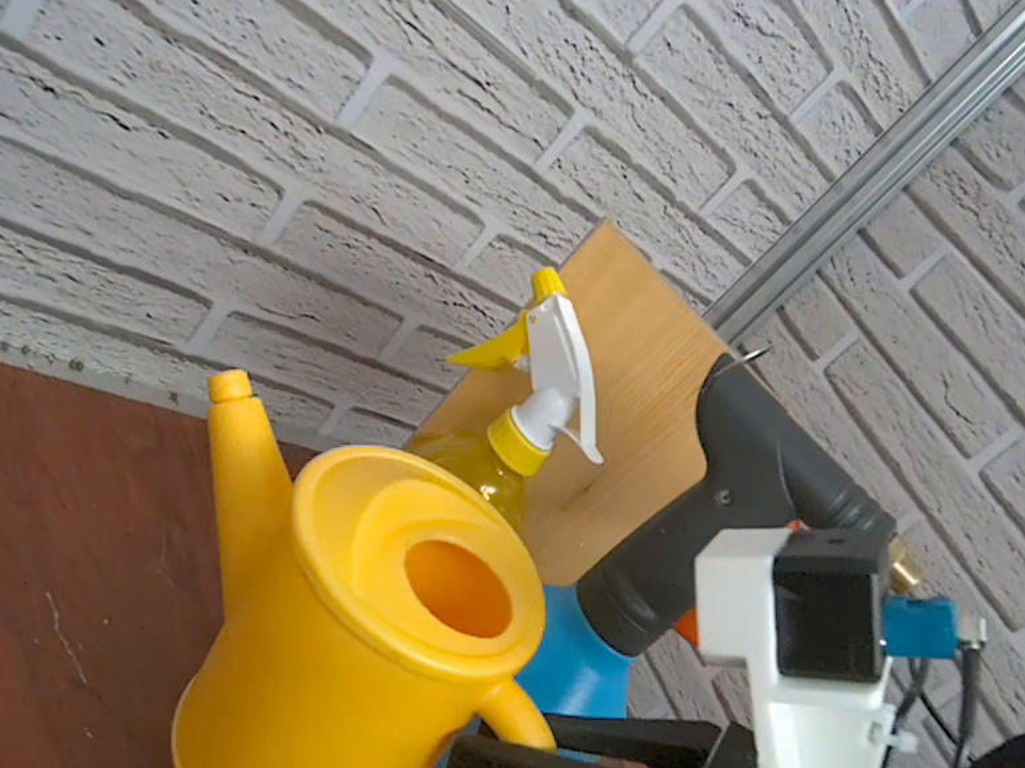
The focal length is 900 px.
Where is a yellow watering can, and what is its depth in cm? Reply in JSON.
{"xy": [382, 628], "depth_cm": 26.8}
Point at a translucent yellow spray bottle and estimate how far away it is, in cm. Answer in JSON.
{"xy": [497, 455], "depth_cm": 45.0}
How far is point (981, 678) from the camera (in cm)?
66.6
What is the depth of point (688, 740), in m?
0.290
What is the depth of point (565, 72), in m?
0.586
